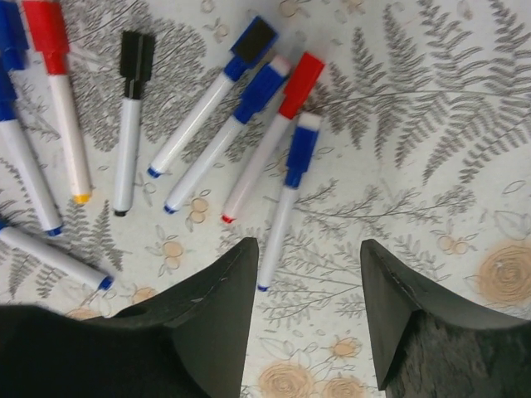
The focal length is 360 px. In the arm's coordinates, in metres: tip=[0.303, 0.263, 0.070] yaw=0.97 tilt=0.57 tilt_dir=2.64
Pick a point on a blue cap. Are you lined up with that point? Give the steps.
Blue cap: pixel (6, 25)
Where the gripper would land: (317, 200)
Error right in the image: about -0.158 m
Error up in the image: about 0.096 m
Image right, in the arm's axes = (cos(yaw), sin(yaw)) = (cos(0.97), sin(0.97)) = (0.565, 0.825)
Image up, in the arm's axes = (-sin(yaw), cos(yaw)) = (-0.825, 0.565)
Move = error right * image right + error up * image up = -0.158 * (0.565, 0.825) + 0.096 * (-0.825, 0.565) = (-0.168, -0.076) m
Goal = tip + move = (0.303, 0.263) + (-0.168, -0.076) = (0.135, 0.187) m
Length of the move = sqrt((-0.168)^2 + (-0.076)^2) = 0.184 m
Lined up (within 0.02 m)? 0.184 >= 0.02, so no
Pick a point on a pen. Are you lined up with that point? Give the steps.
Pen: pixel (252, 45)
Where the gripper would land: (317, 200)
Error right in the image: about -0.032 m
Error up in the image: about 0.084 m
Image right, in the arm's axes = (cos(yaw), sin(yaw)) = (cos(0.97), sin(0.97)) = (0.565, 0.825)
Image up, in the arm's axes = (-sin(yaw), cos(yaw)) = (-0.825, 0.565)
Move = error right * image right + error up * image up = -0.032 * (0.565, 0.825) + 0.084 * (-0.825, 0.565) = (-0.087, 0.021) m
Goal = tip + move = (0.303, 0.263) + (-0.087, 0.021) = (0.216, 0.284) m
Length of the move = sqrt((-0.087)^2 + 0.021^2) = 0.089 m
Lined up (within 0.02 m)? 0.089 >= 0.02, so no
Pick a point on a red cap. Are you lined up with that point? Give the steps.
Red cap: pixel (309, 68)
Where the gripper would land: (317, 200)
Error right in the image: about -0.004 m
Error up in the image: about 0.073 m
Image right, in the arm's axes = (cos(yaw), sin(yaw)) = (cos(0.97), sin(0.97)) = (0.565, 0.825)
Image up, in the arm's axes = (-sin(yaw), cos(yaw)) = (-0.825, 0.565)
Move = error right * image right + error up * image up = -0.004 * (0.565, 0.825) + 0.073 * (-0.825, 0.565) = (-0.062, 0.038) m
Goal = tip + move = (0.303, 0.263) + (-0.062, 0.038) = (0.241, 0.301) m
Length of the move = sqrt((-0.062)^2 + 0.038^2) = 0.073 m
Lined up (within 0.02 m)? 0.073 >= 0.02, so no
